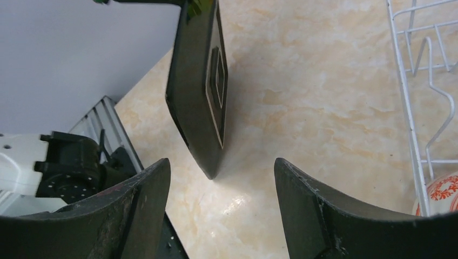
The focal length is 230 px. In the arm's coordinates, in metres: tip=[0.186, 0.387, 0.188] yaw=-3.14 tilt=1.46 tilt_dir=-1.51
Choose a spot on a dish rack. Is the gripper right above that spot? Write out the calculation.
Dish rack: pixel (404, 34)
Spot straight below the gripper: (289, 218)
Error right in the image ≈ 0.191 m
Error up in the image ≈ 0.215 m
Image right, in the arm's axes = (cos(yaw), sin(yaw)) = (cos(-3.14), sin(-3.14)) = (-1.000, -0.002)
Image up, in the arm's axes = (-sin(yaw), cos(yaw)) = (0.002, -1.000)
Move = error right × image right + error up × image up = 0.191 × (-1.000, -0.002) + 0.215 × (0.002, -1.000) = (-0.191, -0.215) m
Target = tip + move = (0.186, 0.387) + (-0.191, -0.215) = (-0.005, 0.172) m
Length of the move = √((-0.191)² + (-0.215)²) = 0.288 m
Lined up (within 0.02 m)? 0.288 ≥ 0.02, so no
